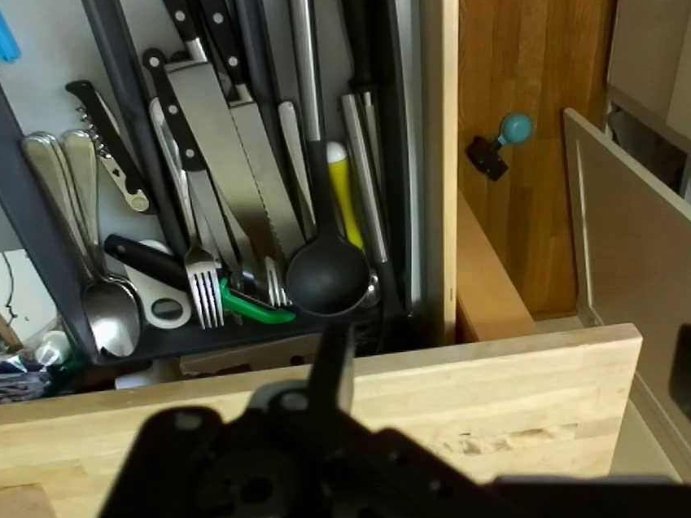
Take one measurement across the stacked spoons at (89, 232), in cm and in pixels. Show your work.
True span: about 21.7 cm
Edge pixels: (54, 137), (133, 351)
Span in pixels = sqrt((133 - 54)^2 + (351 - 137)^2) = 228 px
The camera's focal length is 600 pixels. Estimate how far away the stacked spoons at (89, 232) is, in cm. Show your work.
Depth = focal length * true span / span in pixels = 600 * 21.7 / 228 = 57.1 cm
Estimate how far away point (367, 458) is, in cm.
9.1
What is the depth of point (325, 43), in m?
0.498
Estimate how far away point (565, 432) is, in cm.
55.2
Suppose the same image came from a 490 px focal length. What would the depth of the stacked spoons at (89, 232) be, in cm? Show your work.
Depth = focal length * true span / span in pixels = 490 * 21.7 / 228 = 46.6 cm
